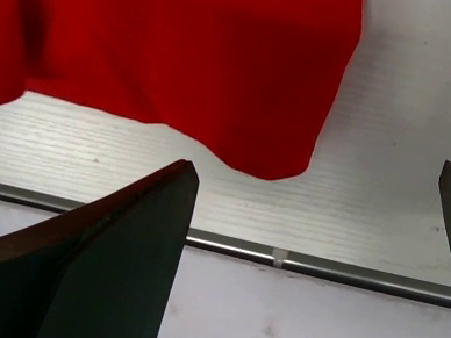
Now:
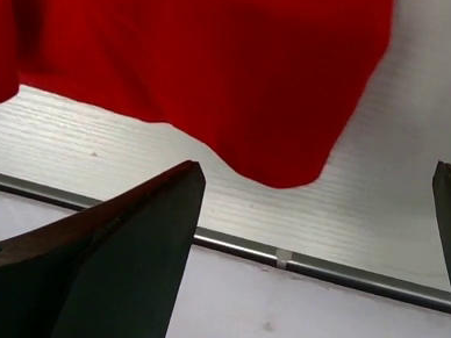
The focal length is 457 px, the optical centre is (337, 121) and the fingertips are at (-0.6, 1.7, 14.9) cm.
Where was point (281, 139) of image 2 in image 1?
[271, 133]
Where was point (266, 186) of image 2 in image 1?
[258, 179]
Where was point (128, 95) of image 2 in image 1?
[126, 98]
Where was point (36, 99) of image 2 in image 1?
[40, 107]
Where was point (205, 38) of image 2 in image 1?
[196, 41]
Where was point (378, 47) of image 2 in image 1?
[351, 40]
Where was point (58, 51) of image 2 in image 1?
[60, 58]
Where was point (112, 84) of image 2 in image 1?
[111, 87]
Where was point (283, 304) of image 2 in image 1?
[280, 304]
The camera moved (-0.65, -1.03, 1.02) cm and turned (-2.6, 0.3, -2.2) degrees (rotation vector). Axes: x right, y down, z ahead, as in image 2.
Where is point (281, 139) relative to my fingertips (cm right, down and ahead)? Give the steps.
Match in image 1: (271, 133)
Lens distortion: small
Corrected for the turn = (271, 133) rotated by (2.6, -0.3, 2.2) degrees = (269, 110)
Parallax in y = 110 − 139 = -29 px
Pixels from centre = 110 − 121 = -11 px
Depth = (focal length × move down − pixels from centre × move ahead) / parallax = (457 × (-1.03) − (-11) × 1.02) / (-29) = (-470.71 − (-11.22)) / (-29) = -459.49 / (-29) = 15.8 cm
Right of the camera = (x − centre x) × depth / focal length = (281 − 337) × 15.8 / 457 = -1.9 cm
Down from the camera = (y − centre y) × depth / focal length = (139 − 121) × 15.8 / 457 = 0.6 cm
From the fingertips = (right, down, depth) − fingertips = (-1.9, 0.6, 15.8) − (-0.6, 1.7, 14.9) = (-1.3, -1.1, 0.9) cm
Between the fingers? maybe
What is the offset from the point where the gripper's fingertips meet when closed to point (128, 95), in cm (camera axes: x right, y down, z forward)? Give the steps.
Match in image 1: (126, 98)
Lens distortion: small
Corrected for the turn = (126, 98) rotated by (2.6, -0.3, 2.2) degrees = (124, 69)
Parallax in y = 69 − 95 = -26 px
Pixels from centre = 69 − 121 = -52 px
Depth = (focal length × move down − pixels from centre × move ahead) / parallax = (457 × (-1.03) − (-52) × 1.02) / (-26) = (-470.71 − (-53.04)) / (-26) = -417.67 / (-26) = 16.1 cm
Right of the camera = (x − centre x) × depth / focal length = (128 − 337) × 16.1 / 457 = -7.4 cm
Down from the camera = (y − centre y) × depth / focal length = (95 − 121) × 16.1 / 457 = -0.9 cm
From the fingertips = (right, down, depth) − fingertips = (-7.4, -0.9, 16.1) − (-0.6, 1.7, 14.9) = (-6.8, -2.6, 1.2) cm
Between the fingers? no
